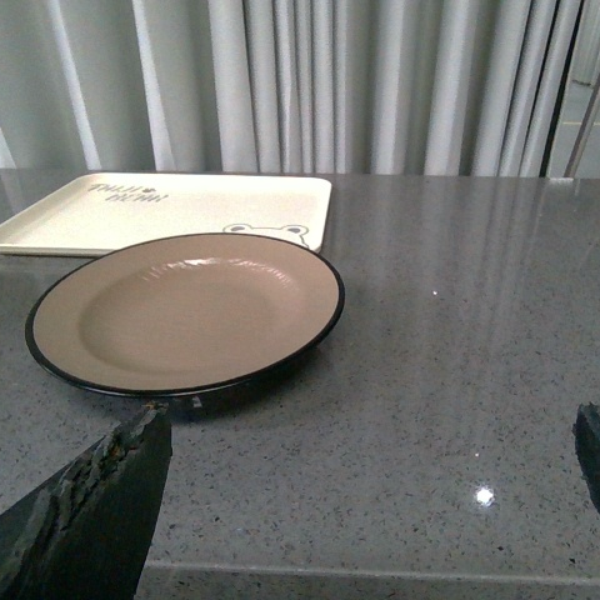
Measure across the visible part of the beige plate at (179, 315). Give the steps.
Real size ≈ 21.5 cm
Edges: (28, 343), (342, 286)
Size in the image = sqrt((342 - 28)^2 + (343 - 286)^2) = 319 px
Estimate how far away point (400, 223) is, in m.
0.637
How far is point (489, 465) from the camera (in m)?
0.288
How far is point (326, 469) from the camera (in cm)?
28.6
